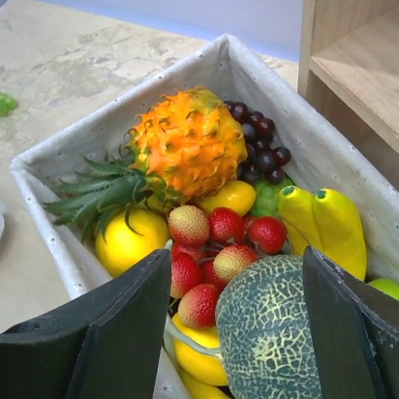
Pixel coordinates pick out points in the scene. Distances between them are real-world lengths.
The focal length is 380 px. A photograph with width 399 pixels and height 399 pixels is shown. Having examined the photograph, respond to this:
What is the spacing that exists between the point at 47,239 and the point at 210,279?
5.45 inches

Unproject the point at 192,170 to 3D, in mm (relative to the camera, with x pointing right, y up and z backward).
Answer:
(-6, 25, -332)

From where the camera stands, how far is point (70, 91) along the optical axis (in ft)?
2.12

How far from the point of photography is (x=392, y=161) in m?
0.33

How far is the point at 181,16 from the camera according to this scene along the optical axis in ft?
2.13

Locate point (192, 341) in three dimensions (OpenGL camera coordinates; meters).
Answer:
(-0.005, -0.109, -0.290)

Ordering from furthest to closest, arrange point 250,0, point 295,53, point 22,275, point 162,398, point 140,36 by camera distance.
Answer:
point 140,36 → point 295,53 → point 250,0 → point 22,275 → point 162,398

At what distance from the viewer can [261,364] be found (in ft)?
0.74

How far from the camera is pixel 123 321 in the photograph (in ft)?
0.30

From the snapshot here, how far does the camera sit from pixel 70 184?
376 millimetres

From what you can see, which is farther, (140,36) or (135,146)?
(140,36)

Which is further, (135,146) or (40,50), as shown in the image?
(40,50)

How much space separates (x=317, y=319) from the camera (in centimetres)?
11.6

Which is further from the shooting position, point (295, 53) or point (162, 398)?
point (295, 53)

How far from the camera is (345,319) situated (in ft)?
0.28

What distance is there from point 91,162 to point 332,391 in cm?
31.6

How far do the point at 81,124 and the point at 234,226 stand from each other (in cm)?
17.0

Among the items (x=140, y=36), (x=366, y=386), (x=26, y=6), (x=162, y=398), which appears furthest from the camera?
(x=26, y=6)

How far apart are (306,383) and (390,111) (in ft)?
0.66

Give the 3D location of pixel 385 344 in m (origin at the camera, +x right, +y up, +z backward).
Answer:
(0.031, -0.024, -0.060)

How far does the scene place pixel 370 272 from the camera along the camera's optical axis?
0.37m

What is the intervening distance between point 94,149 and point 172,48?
33.5 centimetres

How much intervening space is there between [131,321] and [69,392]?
3.3 centimetres
